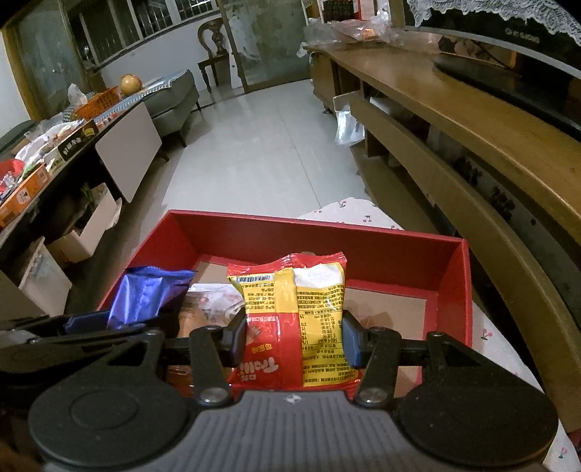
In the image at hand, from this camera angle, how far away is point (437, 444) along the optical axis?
0.036 meters

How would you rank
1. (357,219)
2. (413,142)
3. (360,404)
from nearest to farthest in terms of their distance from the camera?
(360,404)
(357,219)
(413,142)

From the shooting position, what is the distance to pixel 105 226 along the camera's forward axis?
712 mm

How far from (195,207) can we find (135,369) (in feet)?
3.106

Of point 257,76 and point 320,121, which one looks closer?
point 320,121

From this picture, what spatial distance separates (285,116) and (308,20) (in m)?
0.742

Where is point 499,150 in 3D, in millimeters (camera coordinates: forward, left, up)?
(161, -167, 83)

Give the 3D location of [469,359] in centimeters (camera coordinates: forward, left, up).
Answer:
(6.6, -5.4, -3.3)

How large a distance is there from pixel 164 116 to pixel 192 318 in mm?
1408

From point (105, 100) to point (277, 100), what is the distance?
3.782ft

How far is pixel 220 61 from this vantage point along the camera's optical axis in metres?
2.504

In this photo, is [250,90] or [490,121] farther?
[250,90]

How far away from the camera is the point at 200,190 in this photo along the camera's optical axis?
1001 mm

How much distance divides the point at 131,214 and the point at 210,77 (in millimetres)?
2568

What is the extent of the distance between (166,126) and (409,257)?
57.79 inches

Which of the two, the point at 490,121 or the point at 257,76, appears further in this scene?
the point at 257,76

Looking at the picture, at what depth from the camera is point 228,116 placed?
164.7 cm

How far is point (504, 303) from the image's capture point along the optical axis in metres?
0.220

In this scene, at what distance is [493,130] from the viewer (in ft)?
0.609

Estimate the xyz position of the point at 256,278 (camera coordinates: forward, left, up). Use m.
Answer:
(0.143, 0.020, -0.014)

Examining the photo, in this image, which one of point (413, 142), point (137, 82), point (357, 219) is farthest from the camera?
point (137, 82)

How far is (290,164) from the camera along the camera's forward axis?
3.233 ft

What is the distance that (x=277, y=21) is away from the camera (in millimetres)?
1665
